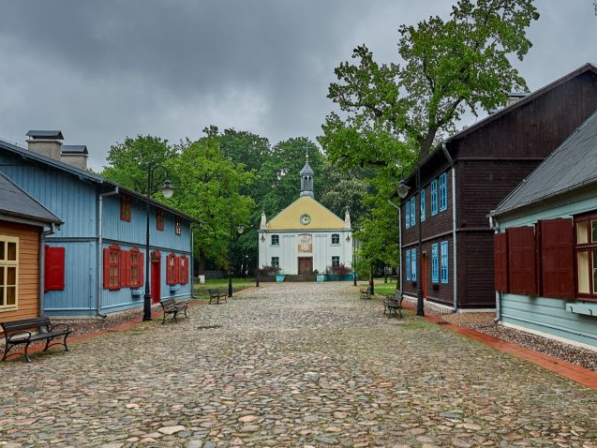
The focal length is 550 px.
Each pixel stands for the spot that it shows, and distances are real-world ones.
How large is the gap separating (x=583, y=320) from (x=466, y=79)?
1669 centimetres

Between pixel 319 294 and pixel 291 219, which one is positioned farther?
pixel 291 219

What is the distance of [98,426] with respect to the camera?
5821 mm

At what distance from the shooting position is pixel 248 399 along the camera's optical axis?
6.93 meters

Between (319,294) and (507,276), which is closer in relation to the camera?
(507,276)

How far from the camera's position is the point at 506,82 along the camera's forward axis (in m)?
26.4

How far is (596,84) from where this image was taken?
17.8 m

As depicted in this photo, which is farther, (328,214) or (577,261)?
(328,214)

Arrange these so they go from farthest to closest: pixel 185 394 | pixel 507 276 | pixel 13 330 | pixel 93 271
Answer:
pixel 93 271
pixel 507 276
pixel 13 330
pixel 185 394

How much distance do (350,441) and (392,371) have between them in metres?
3.63

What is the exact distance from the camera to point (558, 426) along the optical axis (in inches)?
221

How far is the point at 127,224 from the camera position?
2152cm

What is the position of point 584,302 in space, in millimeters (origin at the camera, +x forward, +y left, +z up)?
(10449, -5405, -1477)

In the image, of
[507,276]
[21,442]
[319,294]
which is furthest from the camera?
[319,294]

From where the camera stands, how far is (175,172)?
44826 mm

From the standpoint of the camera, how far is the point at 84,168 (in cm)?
2341

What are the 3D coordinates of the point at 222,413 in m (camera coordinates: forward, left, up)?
(6.29, 0.86, -2.15)

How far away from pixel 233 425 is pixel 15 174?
16.3m

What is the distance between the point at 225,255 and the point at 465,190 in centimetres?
4142

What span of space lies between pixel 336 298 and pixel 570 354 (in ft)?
59.7

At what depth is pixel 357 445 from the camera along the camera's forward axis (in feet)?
16.8

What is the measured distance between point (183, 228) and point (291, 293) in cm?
754

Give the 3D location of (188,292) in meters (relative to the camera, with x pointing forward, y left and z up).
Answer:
(30.43, 6.03, -3.78)
